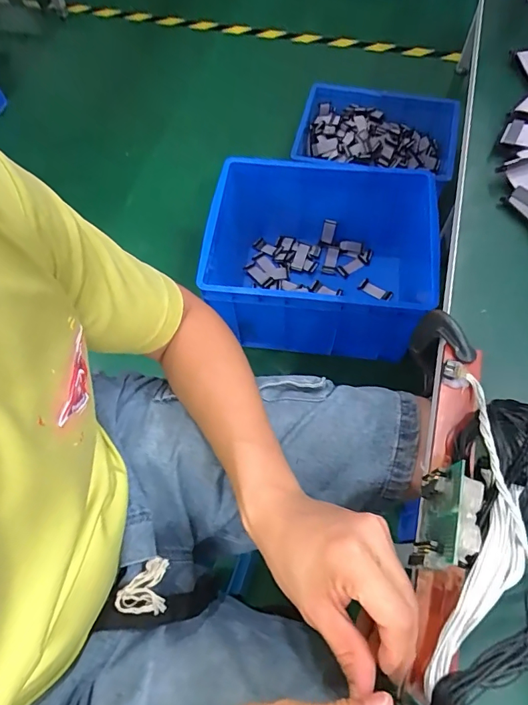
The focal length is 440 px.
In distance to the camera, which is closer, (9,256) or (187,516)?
(9,256)

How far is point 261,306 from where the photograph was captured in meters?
1.031

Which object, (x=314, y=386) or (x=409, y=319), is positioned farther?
(x=409, y=319)

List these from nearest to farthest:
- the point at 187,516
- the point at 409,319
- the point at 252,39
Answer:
the point at 187,516, the point at 409,319, the point at 252,39

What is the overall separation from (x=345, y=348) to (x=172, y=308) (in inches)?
31.52

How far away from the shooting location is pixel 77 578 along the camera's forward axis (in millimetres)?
346

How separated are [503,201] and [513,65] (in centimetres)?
27.3

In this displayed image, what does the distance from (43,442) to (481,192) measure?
1.578 feet

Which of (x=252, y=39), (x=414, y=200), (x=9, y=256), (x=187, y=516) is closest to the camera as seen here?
(x=9, y=256)

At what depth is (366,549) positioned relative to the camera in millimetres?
268

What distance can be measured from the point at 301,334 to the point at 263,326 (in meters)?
0.098

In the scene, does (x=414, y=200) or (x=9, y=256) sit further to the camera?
(x=414, y=200)

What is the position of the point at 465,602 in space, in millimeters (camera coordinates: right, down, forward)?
(128, 159, 279)

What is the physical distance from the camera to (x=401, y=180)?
113.3 centimetres

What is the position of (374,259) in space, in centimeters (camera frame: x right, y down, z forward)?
(34.4, -28.7, 136.3)

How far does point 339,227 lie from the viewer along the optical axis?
4.522 feet

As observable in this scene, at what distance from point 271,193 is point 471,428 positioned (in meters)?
1.106

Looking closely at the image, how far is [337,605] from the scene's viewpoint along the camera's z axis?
11.03 inches

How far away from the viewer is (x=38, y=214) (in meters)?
0.283

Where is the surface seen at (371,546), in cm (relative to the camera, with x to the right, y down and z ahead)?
(6.6, 12.0, 27.1)

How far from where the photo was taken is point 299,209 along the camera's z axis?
1.374 meters

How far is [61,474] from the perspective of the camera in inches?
11.79

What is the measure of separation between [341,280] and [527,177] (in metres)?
0.895
